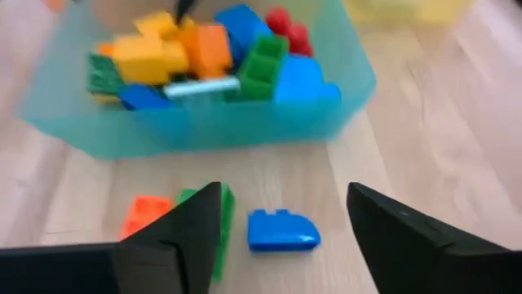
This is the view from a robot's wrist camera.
Q1. Should the camera pan right to bring the orange brick @ 151,207 to the centre of the shot?
A1. no

Q2. Which border of the image, right or left, is farther from the green brick @ 106,82?
A2. right

Q3. If the photo is flipped horizontally, on which side of the small blue brick @ 281,232 would the orange brick @ 151,207 appear: right or left?
A3. right

Q4. If the green brick @ 106,82 is pushed straight away from the small blue brick @ 281,232, which way does the green brick @ 106,82 slide in the image, left or right?
A4. left

